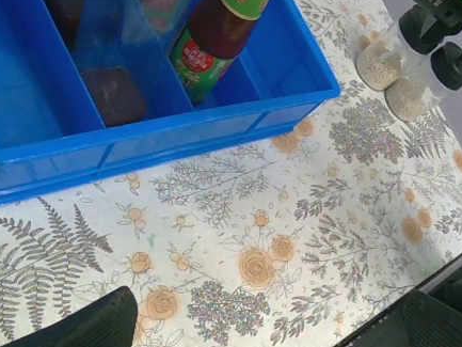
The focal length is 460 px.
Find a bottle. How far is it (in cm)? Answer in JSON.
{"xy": [211, 40], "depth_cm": 38.3}
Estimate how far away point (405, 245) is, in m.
0.599
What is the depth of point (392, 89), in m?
0.679
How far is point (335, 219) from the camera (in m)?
0.542
